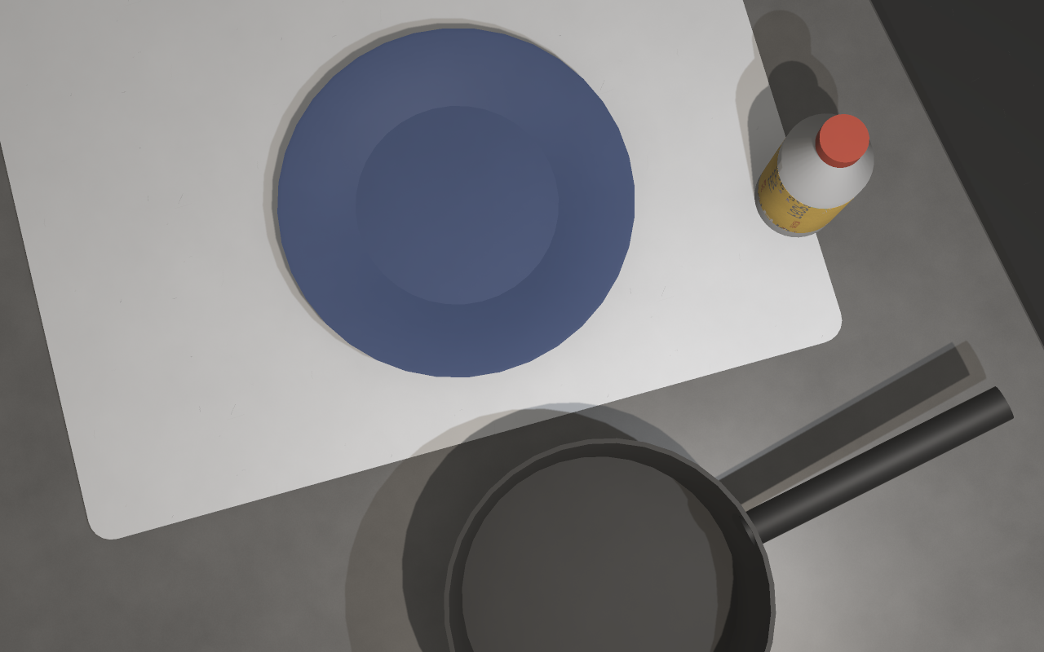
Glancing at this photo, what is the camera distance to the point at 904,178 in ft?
3.27

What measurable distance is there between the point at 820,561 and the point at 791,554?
0.065ft

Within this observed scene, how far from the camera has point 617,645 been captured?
3.110 ft

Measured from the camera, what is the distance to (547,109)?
992mm

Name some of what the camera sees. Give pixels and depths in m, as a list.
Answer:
- plate (456, 202): 0.989 m

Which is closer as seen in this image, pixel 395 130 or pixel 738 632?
pixel 738 632

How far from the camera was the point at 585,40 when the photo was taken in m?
1.01

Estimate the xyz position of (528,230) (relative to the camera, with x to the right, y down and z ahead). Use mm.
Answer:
(4, -68, 986)

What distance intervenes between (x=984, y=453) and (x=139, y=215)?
0.61 m

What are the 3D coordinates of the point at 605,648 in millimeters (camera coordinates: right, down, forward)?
(57, 218, 948)

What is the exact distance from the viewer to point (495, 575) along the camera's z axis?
955mm

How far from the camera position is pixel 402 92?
995 mm

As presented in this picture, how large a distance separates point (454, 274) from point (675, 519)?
229mm

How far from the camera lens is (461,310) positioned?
0.98 m

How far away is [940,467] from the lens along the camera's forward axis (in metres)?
0.97

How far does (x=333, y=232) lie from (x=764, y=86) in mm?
325
